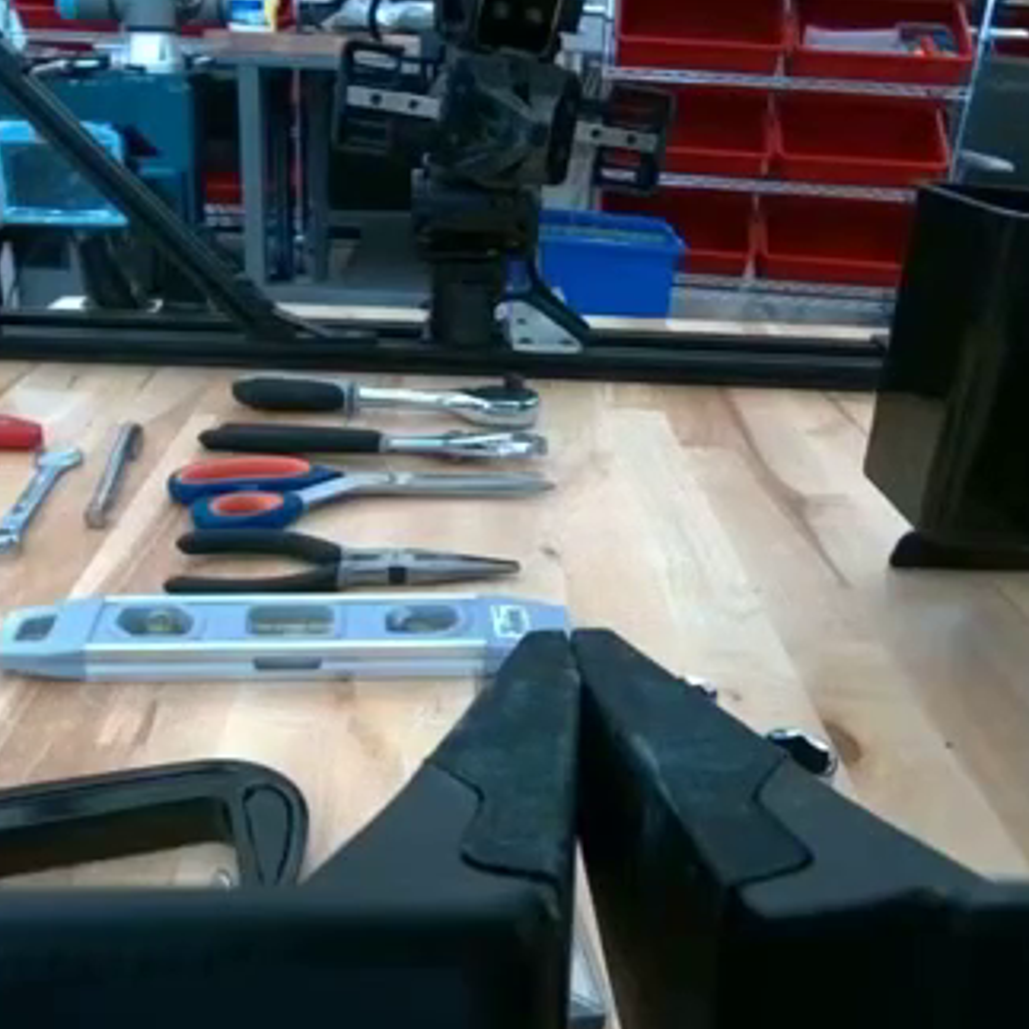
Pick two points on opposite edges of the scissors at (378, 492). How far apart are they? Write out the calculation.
Physical span ≈ 19.8 cm
Edge pixels: (170, 492), (543, 492)
Apparent span = 543 − 170 = 373 px
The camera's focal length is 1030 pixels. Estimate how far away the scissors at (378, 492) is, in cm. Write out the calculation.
Distance from the camera = focal length × physical span ÷ apparent span = 1030 × 19.8 ÷ 373 = 54.7 cm
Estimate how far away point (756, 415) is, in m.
0.695
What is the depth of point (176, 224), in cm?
71.3
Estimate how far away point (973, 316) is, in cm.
38.4
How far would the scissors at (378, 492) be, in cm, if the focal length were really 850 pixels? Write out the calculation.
Distance from the camera = focal length × physical span ÷ apparent span = 850 × 19.8 ÷ 373 = 45.1 cm
